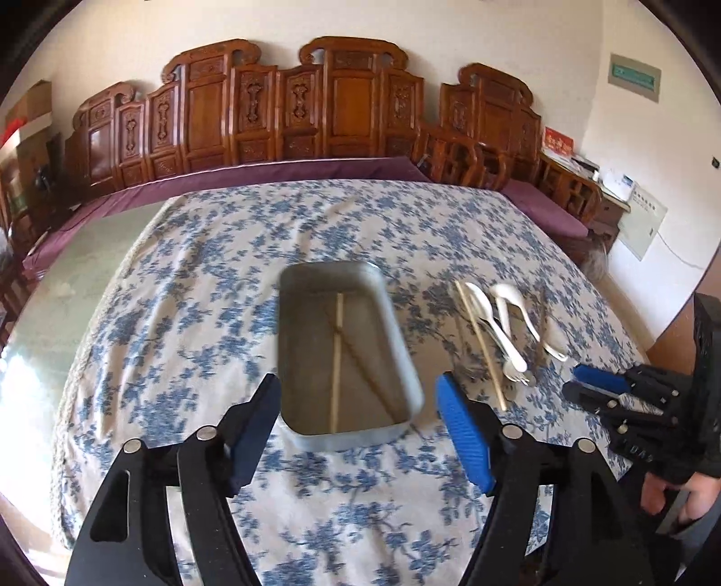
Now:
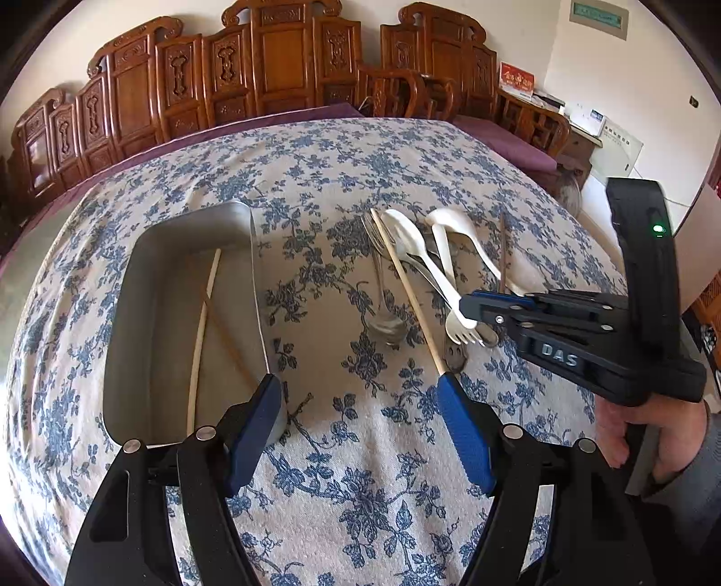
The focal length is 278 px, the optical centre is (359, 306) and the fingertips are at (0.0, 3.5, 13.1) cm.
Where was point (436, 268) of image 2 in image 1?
[500, 330]
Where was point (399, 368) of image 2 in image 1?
[475, 395]
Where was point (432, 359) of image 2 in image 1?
[495, 391]
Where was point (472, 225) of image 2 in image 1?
[522, 297]
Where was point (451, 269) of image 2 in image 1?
[509, 331]
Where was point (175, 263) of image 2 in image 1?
[300, 296]
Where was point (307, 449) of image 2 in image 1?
[419, 443]
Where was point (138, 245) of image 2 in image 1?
[283, 280]
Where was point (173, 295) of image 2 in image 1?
[302, 322]
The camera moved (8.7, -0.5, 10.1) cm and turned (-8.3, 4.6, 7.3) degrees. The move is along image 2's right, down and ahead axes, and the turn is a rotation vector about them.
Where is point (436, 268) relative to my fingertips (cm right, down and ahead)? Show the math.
Match in image 1: (500, 330)
Lens distortion: too large to triangulate
Estimated depth ~ 24.6 cm
Right of the camera ~ 7.1 cm
Down from the camera ~ -3.5 cm
From the fingertips = (right, down, depth) - fingertips = (7.1, -3.5, 24.6) - (0.0, 3.5, 13.1) = (7.1, -7.0, 11.5) cm
Is that point where the fingertips would close? no
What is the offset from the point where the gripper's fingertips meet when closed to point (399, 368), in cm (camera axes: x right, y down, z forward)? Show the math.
Match in image 1: (475, 395)
Lens distortion: too large to triangulate
Estimated depth ~ 20.3 cm
Right of the camera ~ 3.0 cm
Down from the camera ~ 4.7 cm
From the fingertips = (right, down, depth) - fingertips = (3.0, 4.7, 20.3) - (0.0, 3.5, 13.1) = (3.0, 1.2, 7.2) cm
Is that point where the fingertips would close? no
